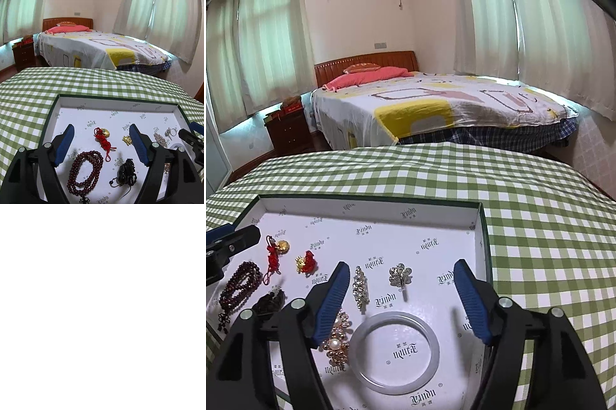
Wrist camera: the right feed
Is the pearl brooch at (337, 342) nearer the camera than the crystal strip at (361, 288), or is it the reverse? the pearl brooch
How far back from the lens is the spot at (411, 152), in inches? approximately 15.8 inches
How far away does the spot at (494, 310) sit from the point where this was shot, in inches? approximately 2.7 inches
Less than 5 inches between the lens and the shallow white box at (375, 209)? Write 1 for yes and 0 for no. 0
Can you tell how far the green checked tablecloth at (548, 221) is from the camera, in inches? approximately 8.3 inches
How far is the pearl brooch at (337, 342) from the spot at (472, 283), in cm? approximately 10.9 centimetres
